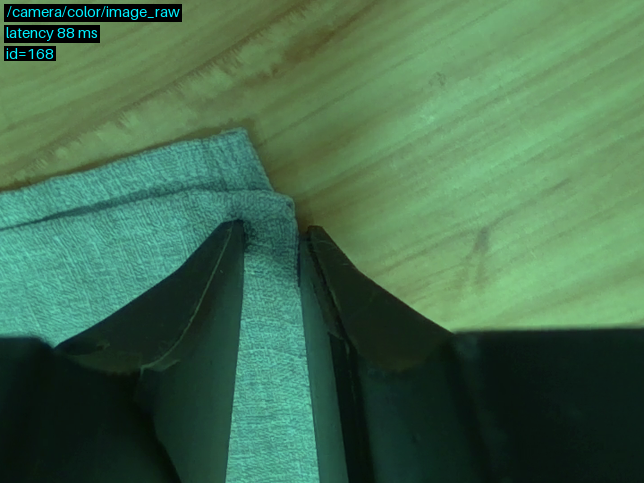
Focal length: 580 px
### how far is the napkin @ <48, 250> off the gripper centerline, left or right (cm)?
6.2 cm to the left

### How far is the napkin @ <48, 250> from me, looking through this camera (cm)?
15.8 cm

